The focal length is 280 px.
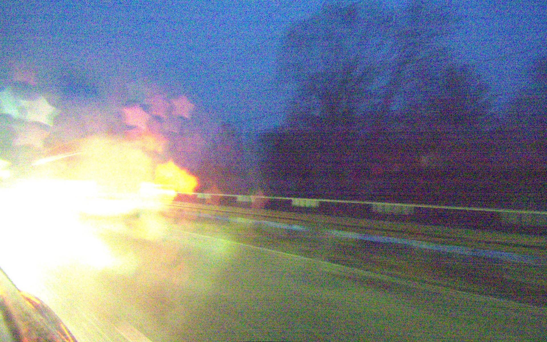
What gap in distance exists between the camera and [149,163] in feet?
19.2

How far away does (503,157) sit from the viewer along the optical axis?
20063 millimetres

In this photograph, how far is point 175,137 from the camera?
6439mm

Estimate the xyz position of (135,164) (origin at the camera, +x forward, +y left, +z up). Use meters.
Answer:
(5.62, 2.64, 0.12)

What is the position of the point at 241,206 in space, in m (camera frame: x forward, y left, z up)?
(7.95, 0.78, -0.99)

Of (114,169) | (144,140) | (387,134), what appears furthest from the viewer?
(387,134)

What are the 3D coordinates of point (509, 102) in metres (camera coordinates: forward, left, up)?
(21.29, -17.96, 4.93)

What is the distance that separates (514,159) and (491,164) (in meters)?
1.37

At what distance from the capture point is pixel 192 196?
262 inches

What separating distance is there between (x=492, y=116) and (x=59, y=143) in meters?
26.1

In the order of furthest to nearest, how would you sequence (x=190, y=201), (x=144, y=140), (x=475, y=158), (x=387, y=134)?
(x=387, y=134)
(x=475, y=158)
(x=190, y=201)
(x=144, y=140)

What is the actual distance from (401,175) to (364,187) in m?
3.48

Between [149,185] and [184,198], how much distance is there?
2.87ft

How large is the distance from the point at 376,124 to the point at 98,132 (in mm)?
29839

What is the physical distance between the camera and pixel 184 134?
21.3 ft

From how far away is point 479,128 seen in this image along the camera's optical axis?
23.7m

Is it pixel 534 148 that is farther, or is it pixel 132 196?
pixel 534 148

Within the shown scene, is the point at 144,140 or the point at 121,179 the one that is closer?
the point at 121,179

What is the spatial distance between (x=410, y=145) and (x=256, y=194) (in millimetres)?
21371

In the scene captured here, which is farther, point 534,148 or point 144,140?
point 534,148

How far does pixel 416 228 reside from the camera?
824 inches

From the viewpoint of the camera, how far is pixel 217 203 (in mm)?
9142

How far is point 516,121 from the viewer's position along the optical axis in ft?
65.6
